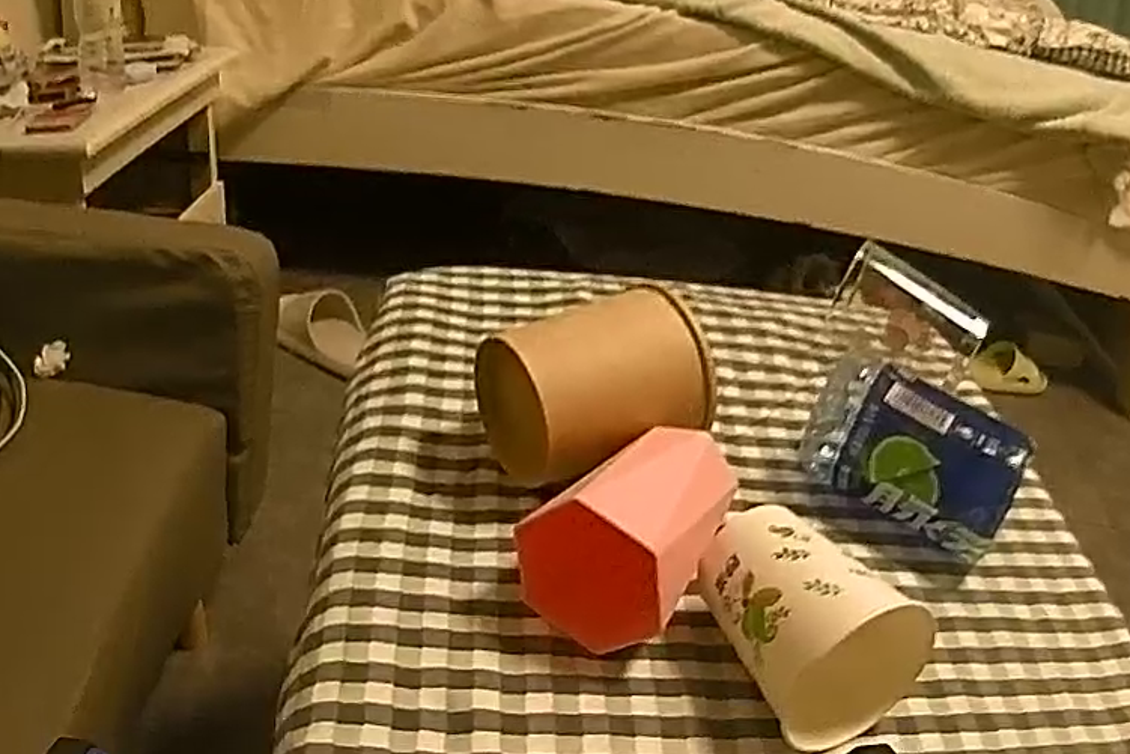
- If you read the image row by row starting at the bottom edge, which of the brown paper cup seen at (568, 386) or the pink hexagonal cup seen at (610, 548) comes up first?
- The pink hexagonal cup.
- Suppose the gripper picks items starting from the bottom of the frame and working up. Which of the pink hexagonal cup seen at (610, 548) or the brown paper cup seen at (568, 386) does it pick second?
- The brown paper cup.
